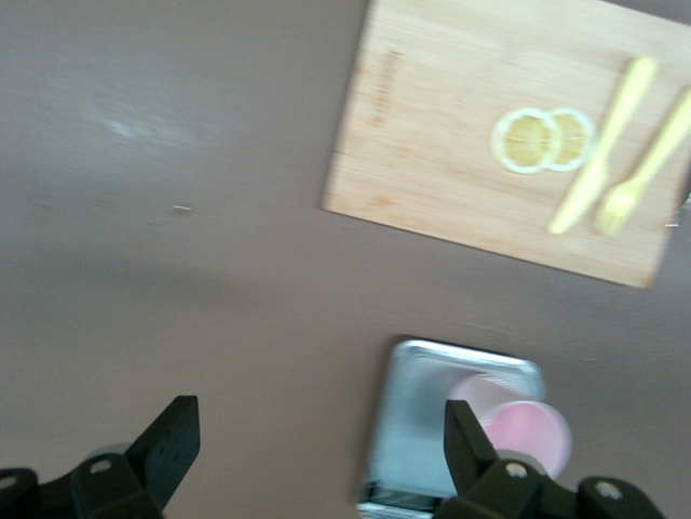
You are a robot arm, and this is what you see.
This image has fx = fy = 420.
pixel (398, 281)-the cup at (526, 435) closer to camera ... the cup at (526, 435)
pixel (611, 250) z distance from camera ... 407 mm
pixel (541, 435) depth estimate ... 336 mm
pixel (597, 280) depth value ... 423 mm
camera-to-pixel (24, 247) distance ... 407 mm
